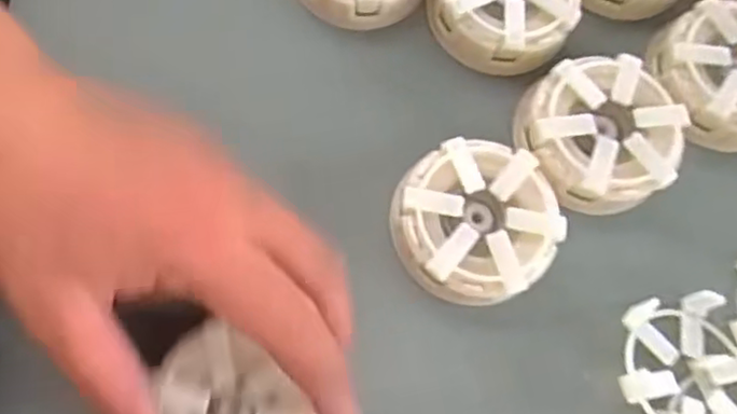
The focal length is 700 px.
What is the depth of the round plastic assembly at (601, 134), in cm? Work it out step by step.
Edge pixels: (512, 125), (689, 125)
Real span ≈ 7.2 cm
Span in the image = 689 - 512 = 177 px
Depth = focal length · real span / span in the image = 700 · 7.2 / 177 = 28.5 cm
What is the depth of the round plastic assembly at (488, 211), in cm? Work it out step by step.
Edge pixels: (389, 221), (566, 221)
Real span ≈ 7.0 cm
Span in the image = 566 - 389 = 177 px
Depth = focal length · real span / span in the image = 700 · 7.0 / 177 = 27.7 cm
